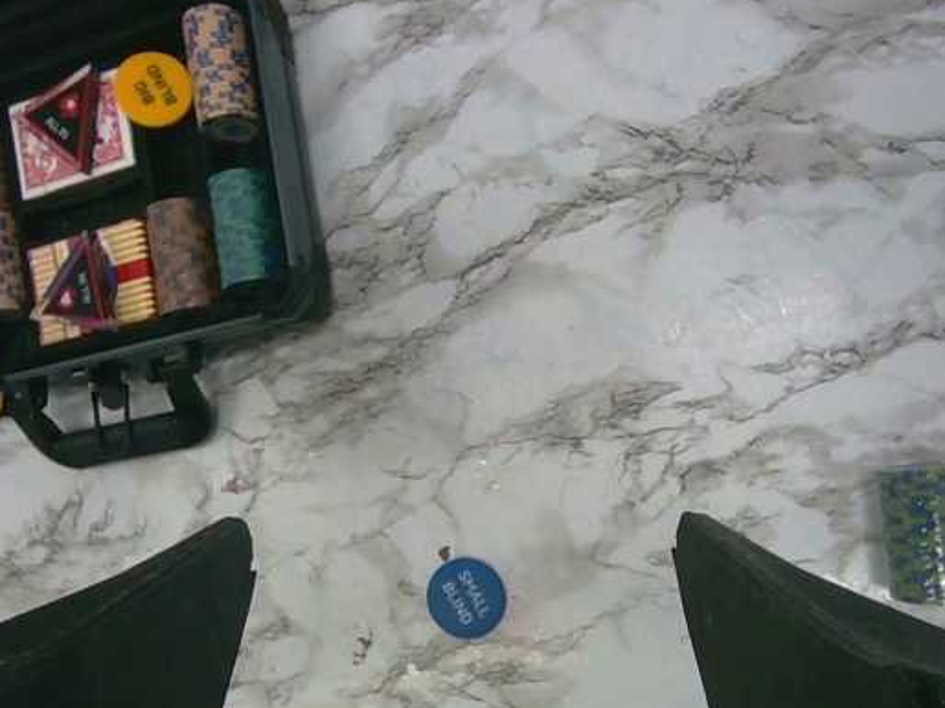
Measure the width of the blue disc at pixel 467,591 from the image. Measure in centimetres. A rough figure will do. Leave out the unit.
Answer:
5
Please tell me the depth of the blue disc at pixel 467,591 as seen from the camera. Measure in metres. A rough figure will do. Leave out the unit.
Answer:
0.44
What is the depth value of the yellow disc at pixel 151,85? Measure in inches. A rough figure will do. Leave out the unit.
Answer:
18
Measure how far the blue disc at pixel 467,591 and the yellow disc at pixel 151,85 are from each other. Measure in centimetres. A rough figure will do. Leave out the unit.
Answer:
38
